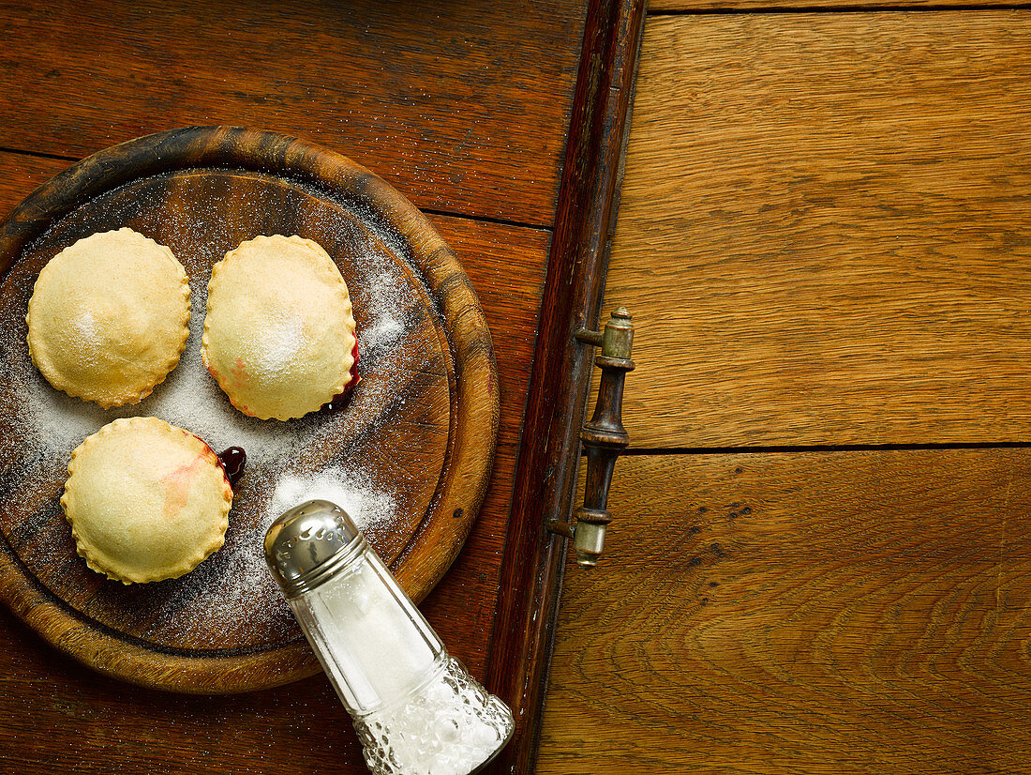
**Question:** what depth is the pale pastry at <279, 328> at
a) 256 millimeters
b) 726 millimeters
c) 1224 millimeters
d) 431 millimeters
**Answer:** d

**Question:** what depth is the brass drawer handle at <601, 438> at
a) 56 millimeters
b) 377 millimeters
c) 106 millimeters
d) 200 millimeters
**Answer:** b

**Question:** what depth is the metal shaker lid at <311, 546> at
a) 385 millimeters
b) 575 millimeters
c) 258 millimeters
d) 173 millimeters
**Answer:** a

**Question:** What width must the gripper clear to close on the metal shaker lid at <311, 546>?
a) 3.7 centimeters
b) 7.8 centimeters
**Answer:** a

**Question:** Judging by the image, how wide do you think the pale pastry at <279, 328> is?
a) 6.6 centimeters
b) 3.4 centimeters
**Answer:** a

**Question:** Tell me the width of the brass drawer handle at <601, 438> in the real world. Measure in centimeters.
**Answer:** 1.9 centimeters

